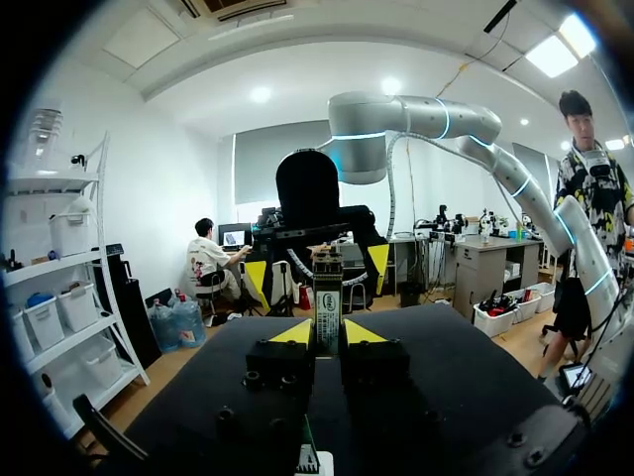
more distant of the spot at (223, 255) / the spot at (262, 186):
The spot at (262, 186).
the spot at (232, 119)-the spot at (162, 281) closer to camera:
The spot at (162, 281).
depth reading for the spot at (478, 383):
22 centimeters.
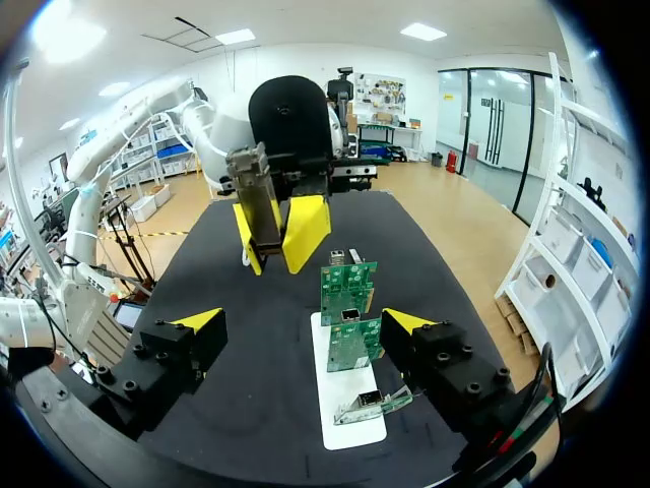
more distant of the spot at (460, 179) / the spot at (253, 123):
The spot at (460, 179).
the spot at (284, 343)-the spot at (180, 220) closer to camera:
The spot at (284, 343).
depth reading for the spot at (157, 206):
257 centimeters.
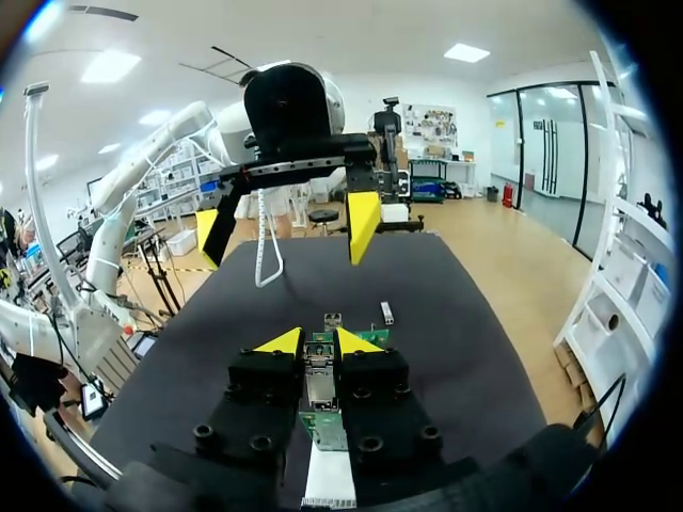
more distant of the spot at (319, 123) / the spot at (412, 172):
The spot at (412, 172).
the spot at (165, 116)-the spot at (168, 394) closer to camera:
The spot at (168, 394).
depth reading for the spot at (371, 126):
368 centimeters.
